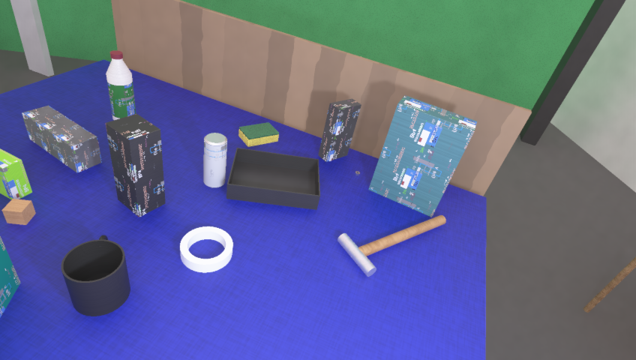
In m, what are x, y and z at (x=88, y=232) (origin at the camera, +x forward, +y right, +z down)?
(0.782, -0.470, 0.107)

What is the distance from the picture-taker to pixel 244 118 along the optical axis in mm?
1261

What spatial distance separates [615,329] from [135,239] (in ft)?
7.33

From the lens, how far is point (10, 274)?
0.63 meters

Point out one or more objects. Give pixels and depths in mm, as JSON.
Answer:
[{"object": "tray", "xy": [274, 178], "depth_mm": 1035}, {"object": "hammer", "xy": [385, 243], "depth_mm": 885}, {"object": "mug", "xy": [93, 268], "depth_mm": 691}, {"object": "box", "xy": [421, 154], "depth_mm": 957}]

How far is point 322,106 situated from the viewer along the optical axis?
1288 mm

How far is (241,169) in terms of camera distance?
1.04 metres

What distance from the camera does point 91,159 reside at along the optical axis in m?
0.93

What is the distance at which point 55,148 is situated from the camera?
91.7cm

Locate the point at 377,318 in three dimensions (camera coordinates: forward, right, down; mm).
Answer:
(748, 117, 271)

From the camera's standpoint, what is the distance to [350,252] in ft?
2.79

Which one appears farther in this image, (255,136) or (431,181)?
(255,136)

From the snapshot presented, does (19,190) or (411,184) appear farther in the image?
(411,184)

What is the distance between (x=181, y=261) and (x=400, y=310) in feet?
1.48

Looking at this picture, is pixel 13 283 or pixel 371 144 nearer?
pixel 13 283

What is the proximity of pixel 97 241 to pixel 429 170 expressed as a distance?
0.74m

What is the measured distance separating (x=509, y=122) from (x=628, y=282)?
1.80 meters

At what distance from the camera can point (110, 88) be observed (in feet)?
3.44
